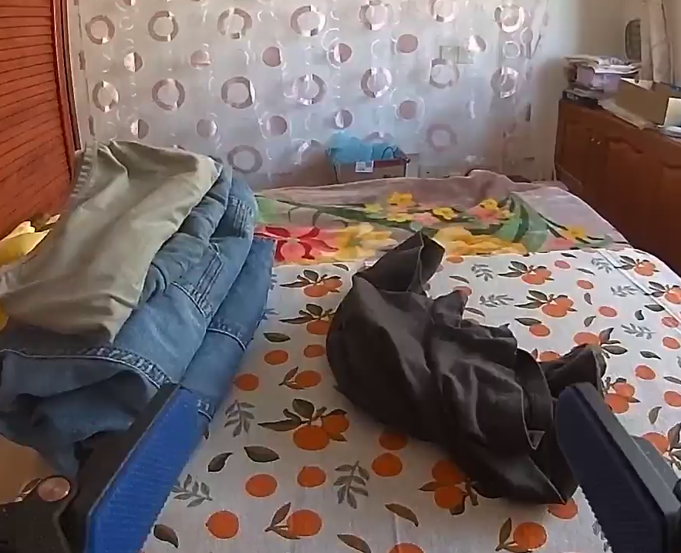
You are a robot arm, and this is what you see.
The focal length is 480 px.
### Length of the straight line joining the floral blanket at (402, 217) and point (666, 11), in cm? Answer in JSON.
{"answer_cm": 184.7}

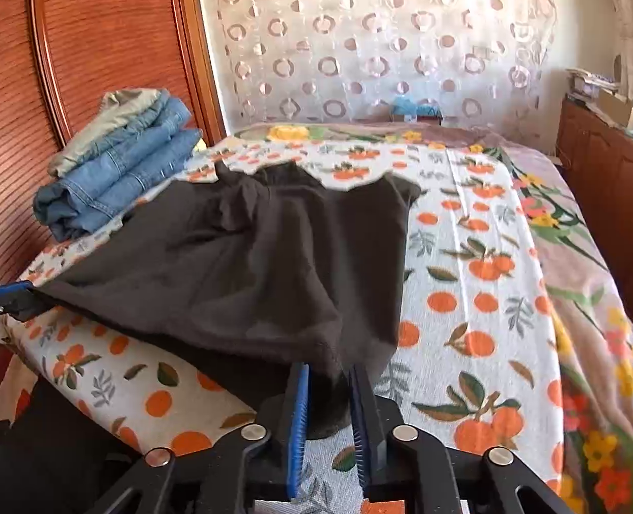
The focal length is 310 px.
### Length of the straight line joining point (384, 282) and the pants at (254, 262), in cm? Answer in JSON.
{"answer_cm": 9.5}

